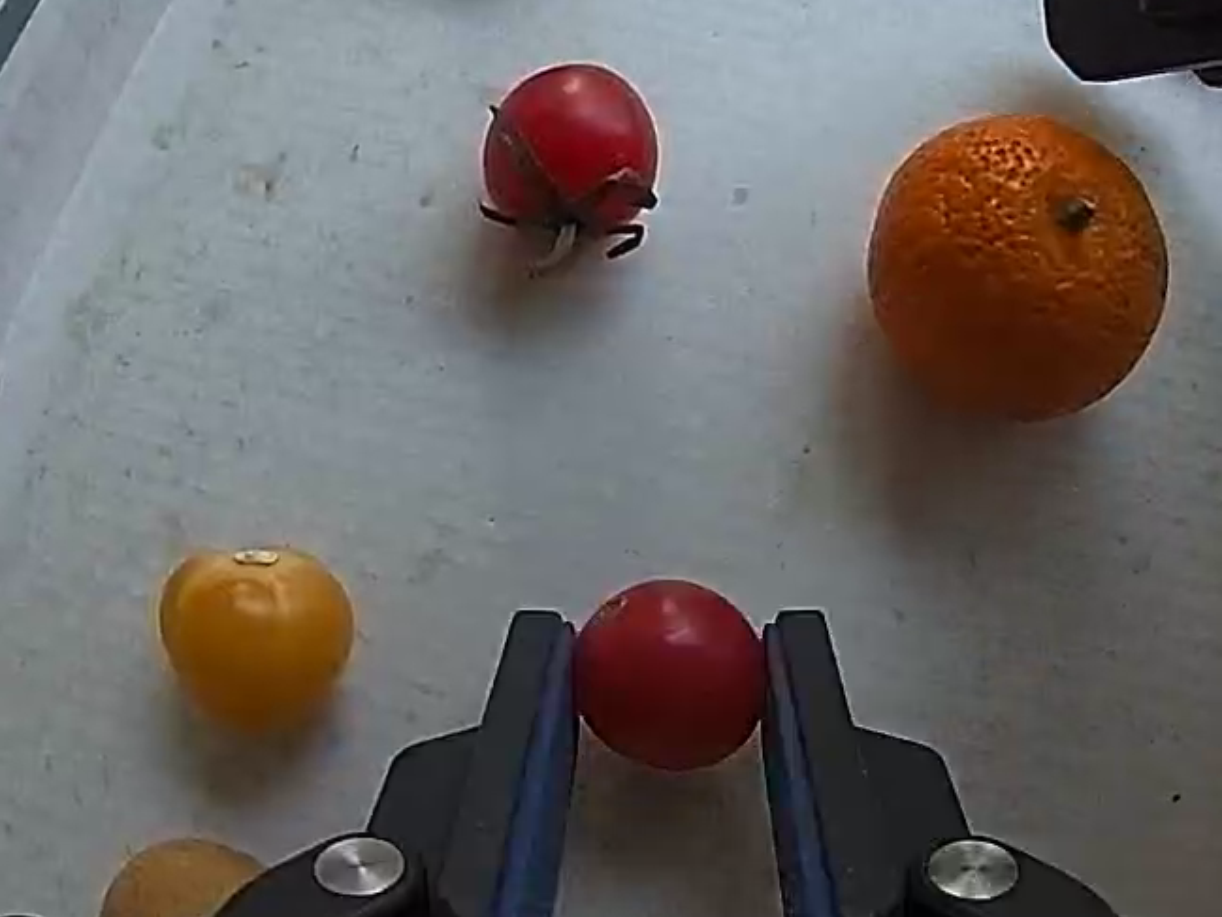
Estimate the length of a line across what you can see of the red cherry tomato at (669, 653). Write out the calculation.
Real size: about 2.0 cm
Edges: (669, 580), (669, 769)
Apparent size = 769 - 580 = 189 px
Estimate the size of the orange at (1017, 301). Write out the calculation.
Real size: about 3.5 cm
Edges: (1017, 117), (1017, 418)
Apparent size = 418 - 117 = 301 px
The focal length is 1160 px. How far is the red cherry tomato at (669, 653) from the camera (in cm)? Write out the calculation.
Distance = focal length * real size / apparent size = 1160 * 2.0 / 189 = 12.3 cm
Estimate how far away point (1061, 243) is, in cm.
12.2
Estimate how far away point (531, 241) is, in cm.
15.3
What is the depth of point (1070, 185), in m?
0.124
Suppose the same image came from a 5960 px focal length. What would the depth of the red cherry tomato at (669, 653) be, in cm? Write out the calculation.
Distance = focal length * real size / apparent size = 5960 * 2.0 / 189 = 63.1 cm
